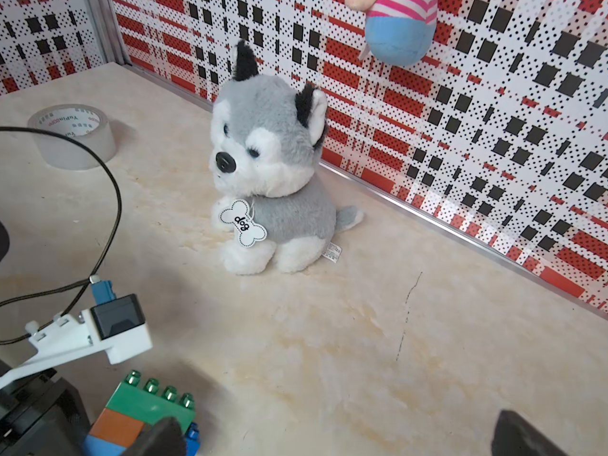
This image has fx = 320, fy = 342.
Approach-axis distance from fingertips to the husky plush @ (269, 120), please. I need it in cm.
I'd say 25.0 centimetres.
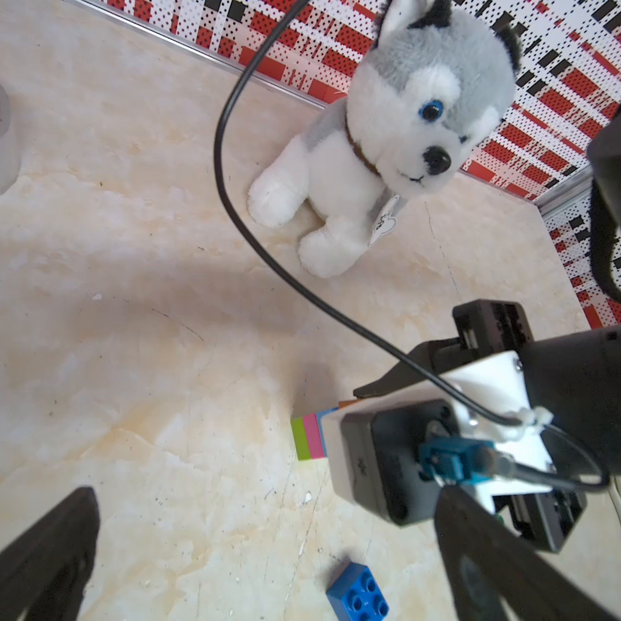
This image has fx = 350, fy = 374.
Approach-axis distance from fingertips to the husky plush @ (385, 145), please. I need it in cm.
I'd say 22.2 centimetres.
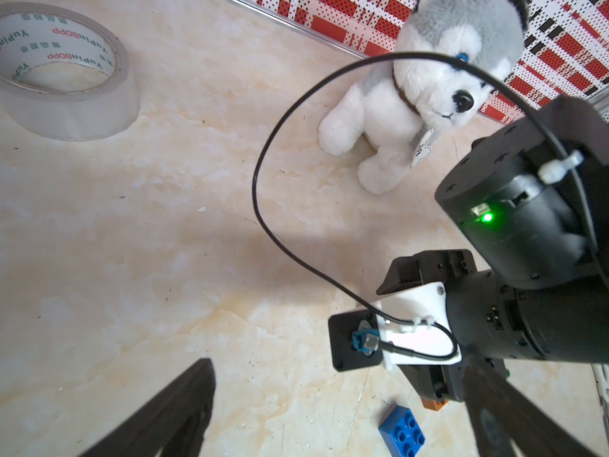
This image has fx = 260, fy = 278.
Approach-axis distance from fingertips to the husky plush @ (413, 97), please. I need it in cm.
I'd say 22.5 centimetres.
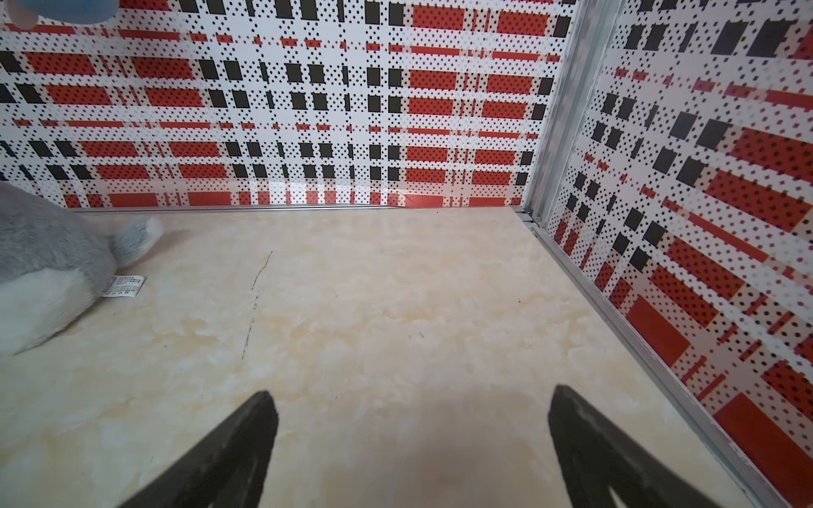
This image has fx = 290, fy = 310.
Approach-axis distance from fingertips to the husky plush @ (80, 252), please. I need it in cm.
I'd say 16.5 centimetres.
